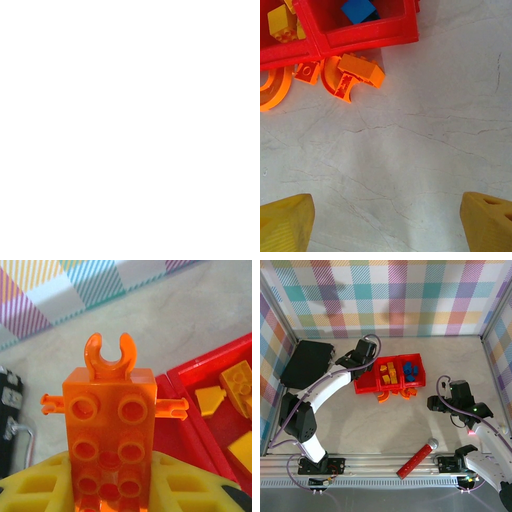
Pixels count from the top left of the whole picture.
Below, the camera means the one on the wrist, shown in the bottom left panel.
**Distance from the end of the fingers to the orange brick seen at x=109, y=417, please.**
That's about 31 mm.

